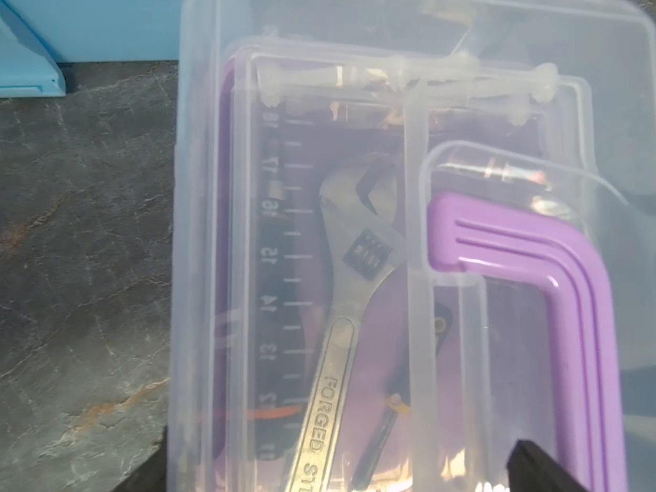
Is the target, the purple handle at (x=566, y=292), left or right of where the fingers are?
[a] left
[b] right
b
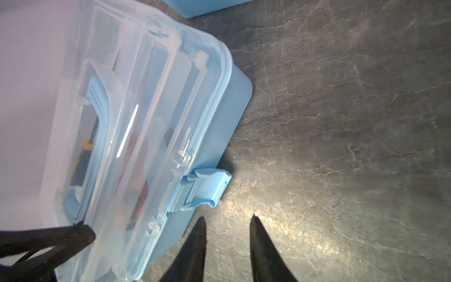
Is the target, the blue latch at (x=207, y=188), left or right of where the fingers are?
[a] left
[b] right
a
